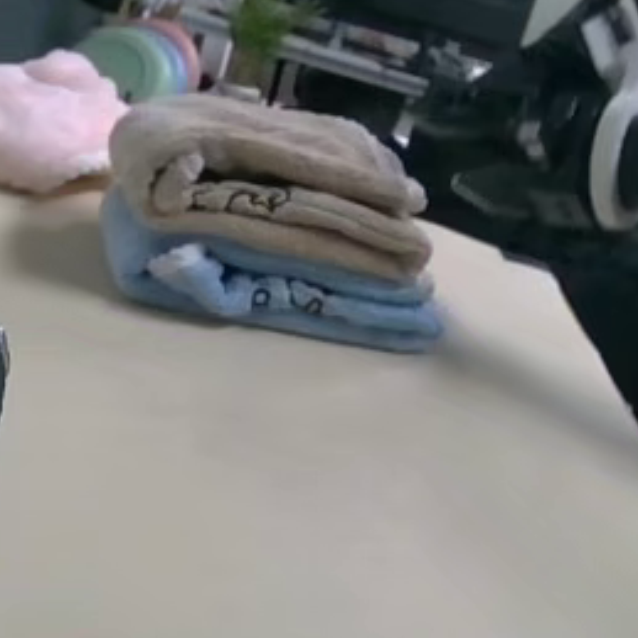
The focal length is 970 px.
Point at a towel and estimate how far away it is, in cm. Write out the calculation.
Pixel: (296, 185)
Endpoints: (109, 143), (417, 211)
Size in the image = sqrt((417 - 109)^2 + (211 - 143)^2) = 315 px
Physical size ≈ 14.4 cm
Distance = focal length * physical size / size in the image = 970 * 14.4 / 315 = 44.3 cm
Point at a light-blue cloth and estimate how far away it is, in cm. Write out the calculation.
Pixel: (193, 274)
Endpoints: (104, 239), (434, 341)
Size in the image = sqrt((434 - 104)^2 + (341 - 239)^2) = 345 px
Physical size ≈ 16.2 cm
Distance = focal length * physical size / size in the image = 970 * 16.2 / 345 = 45.5 cm
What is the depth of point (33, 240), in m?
0.467
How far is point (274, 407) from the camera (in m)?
0.364
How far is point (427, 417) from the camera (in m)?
0.395
